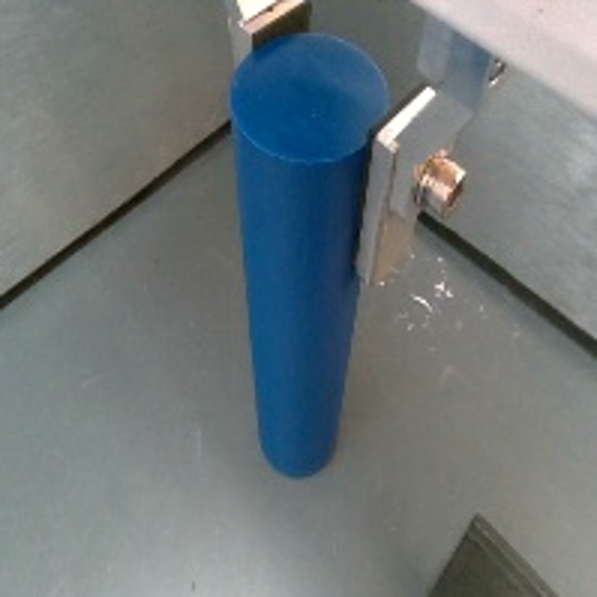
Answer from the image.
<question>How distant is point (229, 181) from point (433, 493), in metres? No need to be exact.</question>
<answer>Close to 0.20 m.</answer>
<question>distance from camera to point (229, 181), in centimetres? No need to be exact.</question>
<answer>It's about 33 cm away.</answer>
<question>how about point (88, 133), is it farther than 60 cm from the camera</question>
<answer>no</answer>
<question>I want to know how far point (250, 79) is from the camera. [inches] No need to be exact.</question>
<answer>Its depth is about 5 in.</answer>
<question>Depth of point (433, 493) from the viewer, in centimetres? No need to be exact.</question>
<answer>It's about 22 cm away.</answer>
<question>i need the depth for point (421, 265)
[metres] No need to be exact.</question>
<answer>Roughly 0.29 m.</answer>
